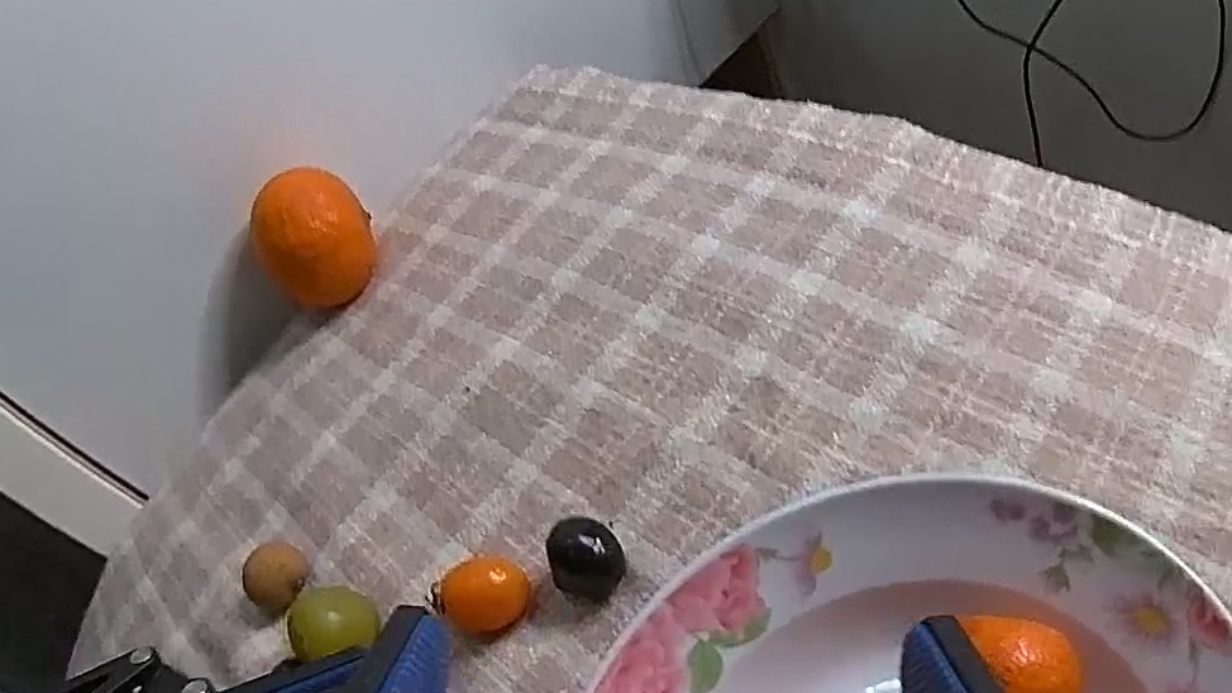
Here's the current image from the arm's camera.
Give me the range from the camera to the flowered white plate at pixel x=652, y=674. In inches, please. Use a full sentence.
Measured from the camera, the flowered white plate at pixel x=652, y=674 is 7.6 in away.
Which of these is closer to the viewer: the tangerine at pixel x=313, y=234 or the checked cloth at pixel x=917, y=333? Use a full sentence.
Of the tangerine at pixel x=313, y=234 and the checked cloth at pixel x=917, y=333, nearest the camera position is the checked cloth.
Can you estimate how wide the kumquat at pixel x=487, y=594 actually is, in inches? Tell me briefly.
Measured across, the kumquat at pixel x=487, y=594 comes to 1.2 in.
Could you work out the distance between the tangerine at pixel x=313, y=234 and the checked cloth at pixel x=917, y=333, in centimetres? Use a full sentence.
In the real scene, the tangerine at pixel x=313, y=234 and the checked cloth at pixel x=917, y=333 are separated by 27.5 cm, point to point.
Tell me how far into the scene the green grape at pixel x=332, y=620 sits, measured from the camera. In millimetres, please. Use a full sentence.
The distance between the lens and the green grape at pixel x=332, y=620 is 240 mm.
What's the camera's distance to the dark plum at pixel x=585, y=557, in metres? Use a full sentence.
In camera coordinates, the dark plum at pixel x=585, y=557 has a depth of 0.233 m.
